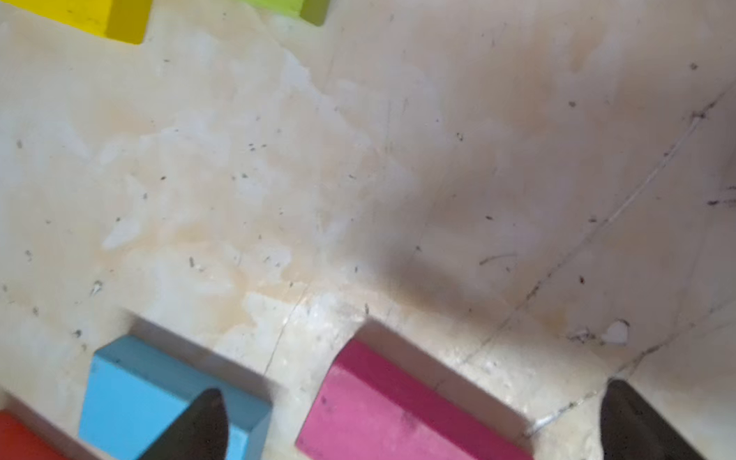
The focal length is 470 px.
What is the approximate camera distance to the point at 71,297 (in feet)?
0.594

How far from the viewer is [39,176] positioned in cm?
17.7

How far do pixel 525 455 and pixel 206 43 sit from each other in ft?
0.485

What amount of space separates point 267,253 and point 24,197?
9.8 centimetres

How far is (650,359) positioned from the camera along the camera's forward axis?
12.4 cm

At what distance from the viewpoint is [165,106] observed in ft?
0.513

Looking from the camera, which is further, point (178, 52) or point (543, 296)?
point (178, 52)

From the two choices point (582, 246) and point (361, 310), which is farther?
point (361, 310)

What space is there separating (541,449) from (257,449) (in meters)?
0.085

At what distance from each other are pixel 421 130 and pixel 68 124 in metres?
0.126

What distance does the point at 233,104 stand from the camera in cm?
14.8

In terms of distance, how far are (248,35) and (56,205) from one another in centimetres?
9.3

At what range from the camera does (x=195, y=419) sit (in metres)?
0.095

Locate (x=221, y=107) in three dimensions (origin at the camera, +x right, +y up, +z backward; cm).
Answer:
(-4.6, 3.7, -15.0)

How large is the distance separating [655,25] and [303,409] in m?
0.145

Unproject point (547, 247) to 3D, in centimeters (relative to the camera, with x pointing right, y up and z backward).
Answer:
(4.9, -0.4, -12.7)

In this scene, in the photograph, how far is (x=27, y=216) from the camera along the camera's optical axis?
0.596ft

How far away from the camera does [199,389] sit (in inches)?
6.26

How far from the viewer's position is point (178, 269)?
0.541 feet

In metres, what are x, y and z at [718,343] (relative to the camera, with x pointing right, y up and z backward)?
(0.090, -0.026, -0.118)
